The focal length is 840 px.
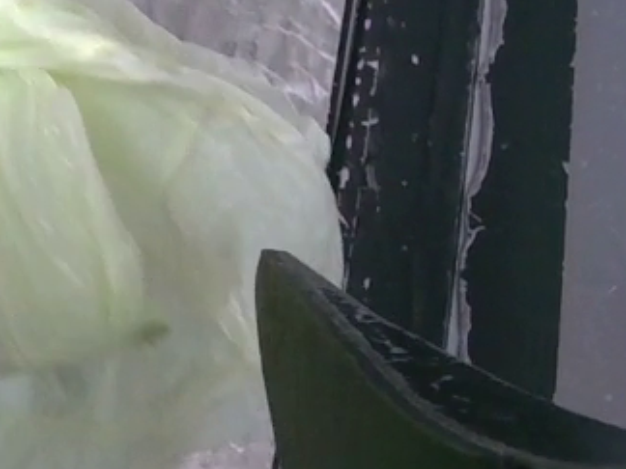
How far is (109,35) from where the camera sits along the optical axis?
132mm

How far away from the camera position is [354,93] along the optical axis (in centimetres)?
42.3

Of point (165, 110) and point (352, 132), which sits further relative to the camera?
point (352, 132)

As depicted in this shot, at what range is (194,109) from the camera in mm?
141

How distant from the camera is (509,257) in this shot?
0.43 m

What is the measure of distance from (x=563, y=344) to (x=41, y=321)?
1.119 feet

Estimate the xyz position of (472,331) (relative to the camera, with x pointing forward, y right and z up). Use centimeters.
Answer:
(41.9, 7.0, -4.4)

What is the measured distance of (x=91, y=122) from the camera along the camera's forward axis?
13.5cm

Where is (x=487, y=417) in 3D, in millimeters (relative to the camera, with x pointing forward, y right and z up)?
(83, 15, -17)

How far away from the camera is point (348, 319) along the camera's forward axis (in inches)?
4.41

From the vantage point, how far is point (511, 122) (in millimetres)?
449

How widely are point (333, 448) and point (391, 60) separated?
0.35 meters

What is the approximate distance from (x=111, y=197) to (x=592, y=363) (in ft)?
1.15

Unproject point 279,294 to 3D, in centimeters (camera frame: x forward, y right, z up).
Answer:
(13.1, -0.6, -0.9)

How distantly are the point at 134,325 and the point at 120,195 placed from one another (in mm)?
22

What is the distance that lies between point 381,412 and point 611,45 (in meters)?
0.44

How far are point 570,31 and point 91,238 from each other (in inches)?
15.52

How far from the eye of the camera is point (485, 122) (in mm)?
441

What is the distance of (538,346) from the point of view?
1.413 ft
